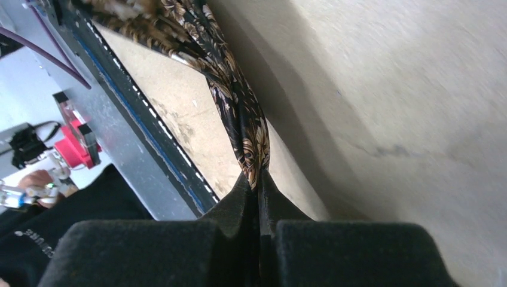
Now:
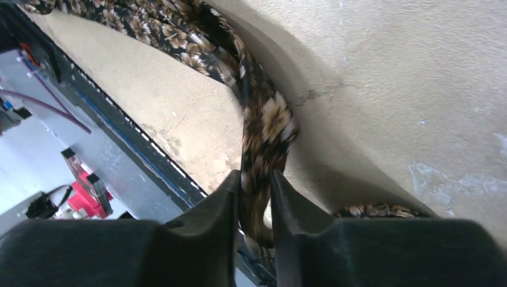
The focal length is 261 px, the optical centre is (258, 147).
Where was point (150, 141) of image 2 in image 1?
[157, 118]
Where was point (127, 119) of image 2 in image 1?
[134, 88]
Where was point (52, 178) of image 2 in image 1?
[40, 113]
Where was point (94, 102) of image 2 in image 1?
[98, 58]
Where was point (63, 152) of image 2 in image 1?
[54, 95]
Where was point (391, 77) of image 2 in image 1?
out of view
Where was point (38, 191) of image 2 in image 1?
[24, 121]
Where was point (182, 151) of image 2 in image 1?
[193, 141]
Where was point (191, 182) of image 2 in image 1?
[195, 172]
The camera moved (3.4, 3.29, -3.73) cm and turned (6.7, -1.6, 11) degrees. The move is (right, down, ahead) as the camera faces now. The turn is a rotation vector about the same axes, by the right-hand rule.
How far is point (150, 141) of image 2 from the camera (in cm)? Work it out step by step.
Match in image 1: (157, 118)
Lens distortion: small
With the camera's turn undone = (157, 118) rotated by (-6.7, 1.6, -11) degrees = (165, 167)
Parallax in y = 167 - 141 = 26 px
Pixels from centre = 167 - 147 = 20 px
Depth = (focal length × move down - pixels from centre × move ahead) / parallax = (261 × 3.29 - 20 × (-3.73)) / 26 = (858.69 - (-74.6)) / 26 = 933.29 / 26 = 35.9 cm
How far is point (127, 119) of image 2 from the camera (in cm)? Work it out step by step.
Match in image 1: (134, 88)
Lens distortion: small
With the camera's turn undone = (134, 88) rotated by (-6.7, 1.6, -11) degrees = (139, 143)
Parallax in y = 143 - 119 = 24 px
Pixels from centre = 143 - 147 = -4 px
Depth = (focal length × move down - pixels from centre × move ahead) / parallax = (261 × 3.29 - (-4) × (-3.73)) / 24 = (858.69 - 14.92) / 24 = 843.77 / 24 = 35.2 cm
